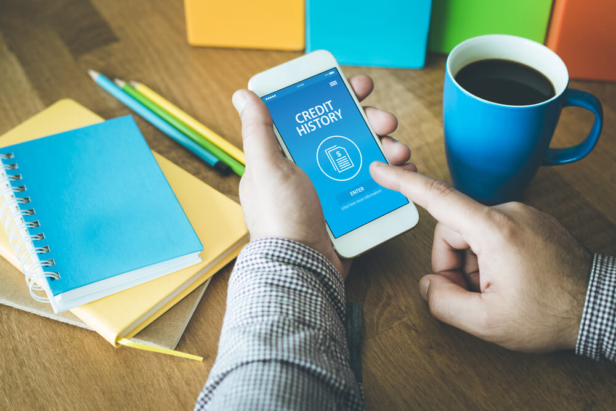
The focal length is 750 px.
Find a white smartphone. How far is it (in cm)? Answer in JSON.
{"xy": [333, 150], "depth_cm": 50.9}
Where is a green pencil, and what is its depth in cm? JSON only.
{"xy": [182, 127], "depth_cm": 56.6}
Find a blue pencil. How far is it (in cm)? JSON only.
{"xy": [159, 122], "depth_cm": 57.0}
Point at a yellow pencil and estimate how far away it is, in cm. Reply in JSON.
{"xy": [190, 122], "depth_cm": 56.9}
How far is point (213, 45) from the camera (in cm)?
63.7
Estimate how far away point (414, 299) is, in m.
0.485
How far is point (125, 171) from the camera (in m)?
0.524
